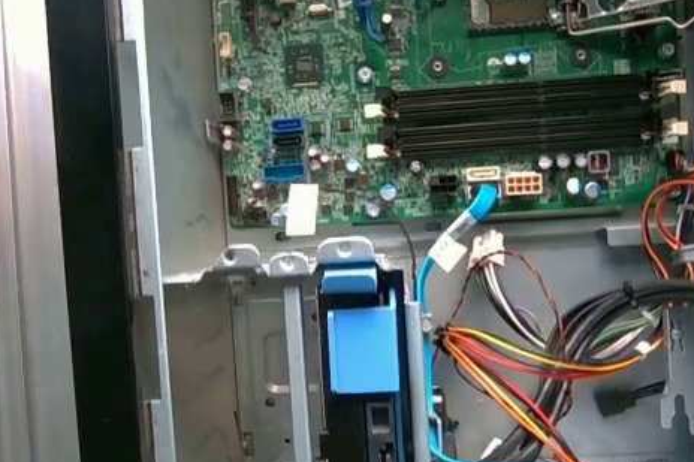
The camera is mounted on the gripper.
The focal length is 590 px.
Query: Could you tell me the width of the small square chip located at 302,57? (Unit: inches)
Result: approximately 0.8 in
Query: What depth does the camera see the small square chip located at 302,57 at? (Unit: inches)
Result: approximately 12.7 in
